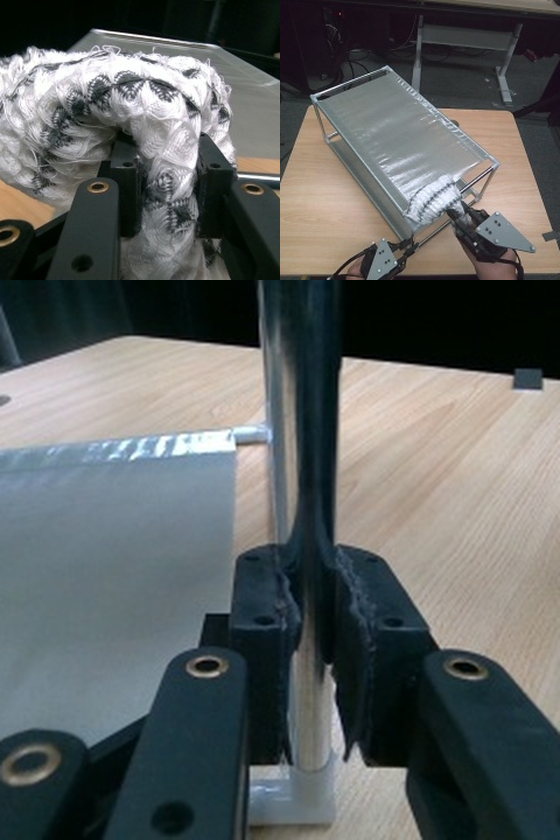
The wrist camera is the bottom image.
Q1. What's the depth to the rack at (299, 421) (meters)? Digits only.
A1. 0.078

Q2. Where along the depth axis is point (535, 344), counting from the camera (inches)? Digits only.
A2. 32.5

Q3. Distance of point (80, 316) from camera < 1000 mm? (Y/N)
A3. N.

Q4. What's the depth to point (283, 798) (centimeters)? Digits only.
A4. 12.4

